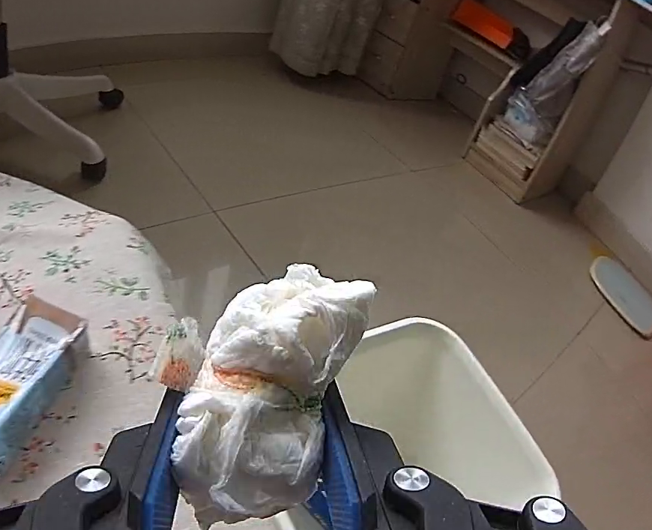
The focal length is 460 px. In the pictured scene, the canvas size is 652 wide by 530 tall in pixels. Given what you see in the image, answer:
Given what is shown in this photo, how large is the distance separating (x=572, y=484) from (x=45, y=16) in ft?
5.377

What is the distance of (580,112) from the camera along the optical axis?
112.7cm

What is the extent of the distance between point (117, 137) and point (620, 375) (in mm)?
1264

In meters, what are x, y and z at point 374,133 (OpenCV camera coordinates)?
(0.148, -0.384, 1.314)

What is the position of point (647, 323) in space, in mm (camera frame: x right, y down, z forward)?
(920, 151, 1070)

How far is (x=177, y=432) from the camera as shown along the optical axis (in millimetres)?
92

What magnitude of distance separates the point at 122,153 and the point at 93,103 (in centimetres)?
24.8

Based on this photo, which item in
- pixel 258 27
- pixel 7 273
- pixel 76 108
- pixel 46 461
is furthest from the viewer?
pixel 258 27

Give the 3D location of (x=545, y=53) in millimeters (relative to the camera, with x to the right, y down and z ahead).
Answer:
(629, -579, 1087)

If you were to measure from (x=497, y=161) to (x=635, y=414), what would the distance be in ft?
2.664

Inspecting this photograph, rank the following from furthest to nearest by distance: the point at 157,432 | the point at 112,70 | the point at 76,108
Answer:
the point at 112,70 > the point at 76,108 > the point at 157,432

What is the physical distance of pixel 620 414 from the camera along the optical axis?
2.639ft

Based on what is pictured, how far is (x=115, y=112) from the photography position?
3.289ft

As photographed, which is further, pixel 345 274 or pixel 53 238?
pixel 345 274

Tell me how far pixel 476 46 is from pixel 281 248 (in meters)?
1.107

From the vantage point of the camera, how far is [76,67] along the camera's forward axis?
3.718 ft

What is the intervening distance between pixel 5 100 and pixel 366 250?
0.781m

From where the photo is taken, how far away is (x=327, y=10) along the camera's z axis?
48.56 inches

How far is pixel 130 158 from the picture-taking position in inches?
34.81

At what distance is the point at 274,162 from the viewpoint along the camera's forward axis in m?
1.035

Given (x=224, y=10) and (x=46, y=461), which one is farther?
(x=224, y=10)

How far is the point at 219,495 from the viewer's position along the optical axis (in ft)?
0.284

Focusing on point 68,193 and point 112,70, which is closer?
point 68,193
